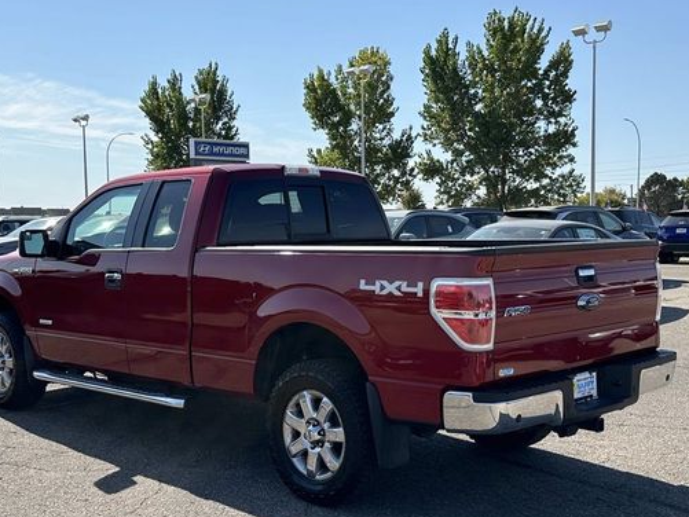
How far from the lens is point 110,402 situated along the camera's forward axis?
740 cm

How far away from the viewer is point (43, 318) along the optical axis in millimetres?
6573

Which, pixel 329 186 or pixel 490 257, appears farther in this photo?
pixel 329 186

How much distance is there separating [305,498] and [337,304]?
3.81 feet

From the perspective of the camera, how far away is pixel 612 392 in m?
4.68

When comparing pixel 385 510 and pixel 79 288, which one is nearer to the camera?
pixel 385 510

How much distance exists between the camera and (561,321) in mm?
4383

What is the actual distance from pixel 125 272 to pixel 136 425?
1.46m

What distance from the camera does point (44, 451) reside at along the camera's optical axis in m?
5.77

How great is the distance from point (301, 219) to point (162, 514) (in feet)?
7.70

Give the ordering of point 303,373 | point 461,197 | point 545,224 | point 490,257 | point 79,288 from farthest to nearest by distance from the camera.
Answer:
point 461,197 → point 545,224 → point 79,288 → point 303,373 → point 490,257

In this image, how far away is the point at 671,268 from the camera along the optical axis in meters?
22.8

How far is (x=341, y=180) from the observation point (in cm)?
633

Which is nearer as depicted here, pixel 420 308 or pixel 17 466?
pixel 420 308

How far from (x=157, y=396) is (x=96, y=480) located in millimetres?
654

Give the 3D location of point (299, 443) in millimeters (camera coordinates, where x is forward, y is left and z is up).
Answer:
(4764, 265, -1080)

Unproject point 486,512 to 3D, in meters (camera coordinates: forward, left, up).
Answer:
(4.56, -0.79, -1.42)

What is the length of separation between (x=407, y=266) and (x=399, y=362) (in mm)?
501

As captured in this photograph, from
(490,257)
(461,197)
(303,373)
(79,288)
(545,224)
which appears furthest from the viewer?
(461,197)

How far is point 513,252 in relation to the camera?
4077 mm

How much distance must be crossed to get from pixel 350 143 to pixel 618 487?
3674cm

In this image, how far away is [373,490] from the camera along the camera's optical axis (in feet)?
16.1

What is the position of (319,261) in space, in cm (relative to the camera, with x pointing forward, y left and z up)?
(457, 14, -2)
